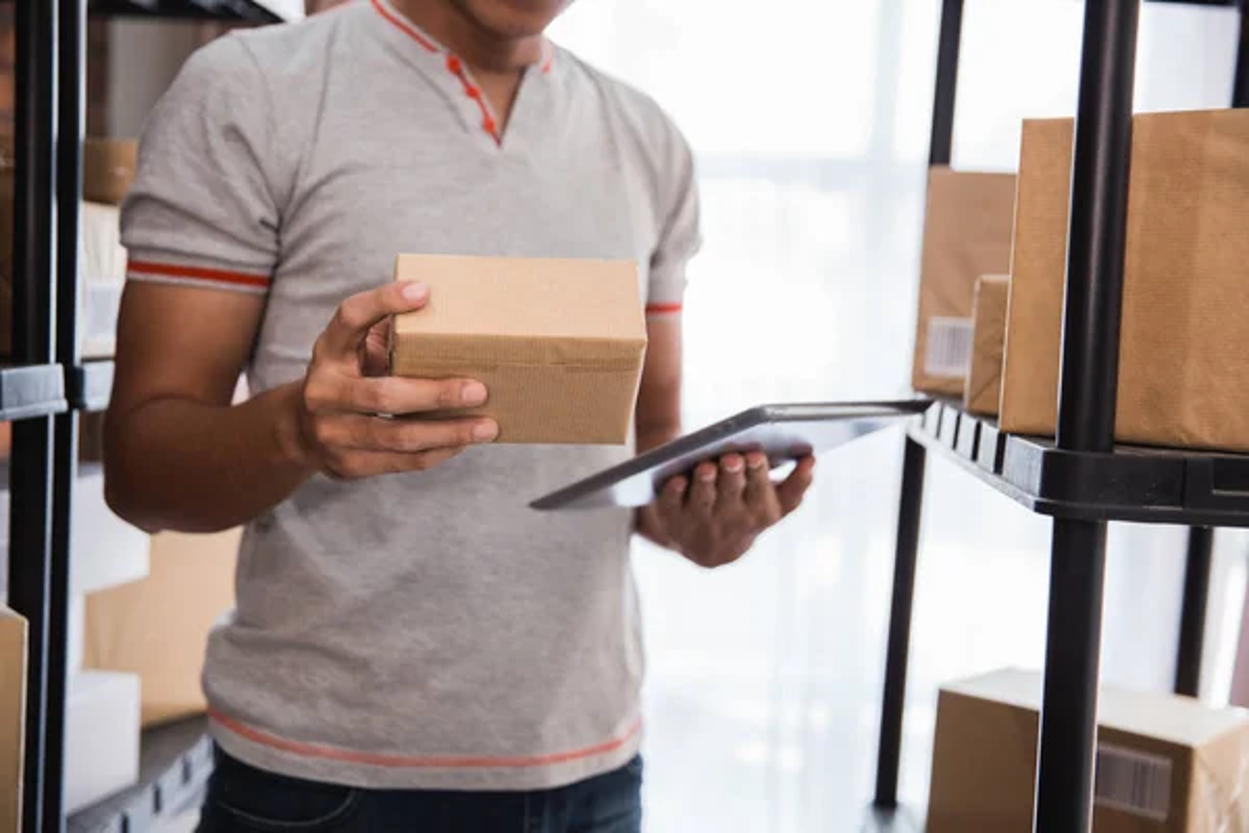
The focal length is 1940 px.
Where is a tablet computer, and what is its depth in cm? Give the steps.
Pixel: (733, 438)
Edge pixels: (529, 505), (925, 400)
Size in the image = sqrt((925 - 529)^2 + (505 - 400)^2) = 410 px
True size ≈ 27.2 cm
Depth = focal length * true size / size in the image = 1940 * 27.2 / 410 = 128.7 cm
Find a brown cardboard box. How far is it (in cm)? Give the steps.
Pixel: (529, 342)
Edge pixels: (396, 278), (640, 377)
Size in the image = sqrt((640 - 396)^2 + (377 - 278)^2) = 263 px
True size ≈ 14.9 cm
Depth = focal length * true size / size in the image = 1940 * 14.9 / 263 = 109.9 cm
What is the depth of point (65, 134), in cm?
156.8
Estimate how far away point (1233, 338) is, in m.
1.09
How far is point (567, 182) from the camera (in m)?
1.50
